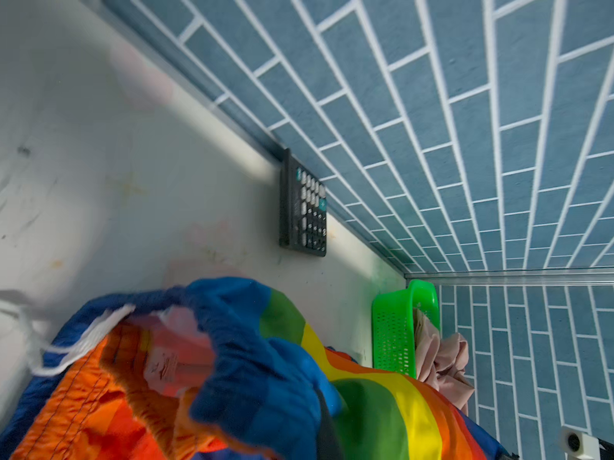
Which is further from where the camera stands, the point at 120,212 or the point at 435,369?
the point at 435,369

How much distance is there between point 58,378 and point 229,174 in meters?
0.223

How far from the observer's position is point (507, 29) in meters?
0.209

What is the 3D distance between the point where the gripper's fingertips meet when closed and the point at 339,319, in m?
0.403

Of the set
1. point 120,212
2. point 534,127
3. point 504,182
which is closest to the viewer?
point 120,212

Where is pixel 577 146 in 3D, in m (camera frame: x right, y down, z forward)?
(0.306, -0.087, 0.302)

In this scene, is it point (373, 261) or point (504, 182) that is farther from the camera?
point (373, 261)

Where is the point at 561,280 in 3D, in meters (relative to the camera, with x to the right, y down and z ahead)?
(0.640, 0.119, 0.646)

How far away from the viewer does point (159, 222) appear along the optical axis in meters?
0.237

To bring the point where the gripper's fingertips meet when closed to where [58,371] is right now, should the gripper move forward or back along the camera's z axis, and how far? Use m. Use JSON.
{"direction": "forward", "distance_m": 0.071}

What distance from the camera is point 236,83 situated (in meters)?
0.298

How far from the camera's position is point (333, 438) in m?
0.065

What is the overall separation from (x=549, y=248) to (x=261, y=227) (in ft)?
2.028

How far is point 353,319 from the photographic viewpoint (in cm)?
52.0

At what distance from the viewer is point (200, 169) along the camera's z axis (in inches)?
10.97

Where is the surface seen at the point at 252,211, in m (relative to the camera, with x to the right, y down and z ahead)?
(-0.070, -0.021, 0.331)

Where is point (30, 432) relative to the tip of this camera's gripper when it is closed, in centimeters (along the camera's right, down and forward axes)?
(-16.9, 5.8, 5.7)

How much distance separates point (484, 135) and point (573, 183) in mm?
172

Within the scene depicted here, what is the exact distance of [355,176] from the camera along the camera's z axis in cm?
42.0

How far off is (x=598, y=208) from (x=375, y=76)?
16.45 inches

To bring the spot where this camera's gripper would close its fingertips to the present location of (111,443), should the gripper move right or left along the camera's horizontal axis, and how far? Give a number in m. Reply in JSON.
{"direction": "left", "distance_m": 0.139}

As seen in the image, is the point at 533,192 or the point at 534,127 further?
the point at 533,192

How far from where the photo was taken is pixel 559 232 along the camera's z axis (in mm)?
485

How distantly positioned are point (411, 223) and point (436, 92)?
301 millimetres

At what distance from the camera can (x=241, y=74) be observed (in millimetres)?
288

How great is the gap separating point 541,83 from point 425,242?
1.347ft

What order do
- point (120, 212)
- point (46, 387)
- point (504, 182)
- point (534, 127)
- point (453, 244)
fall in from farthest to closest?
1. point (453, 244)
2. point (504, 182)
3. point (534, 127)
4. point (120, 212)
5. point (46, 387)
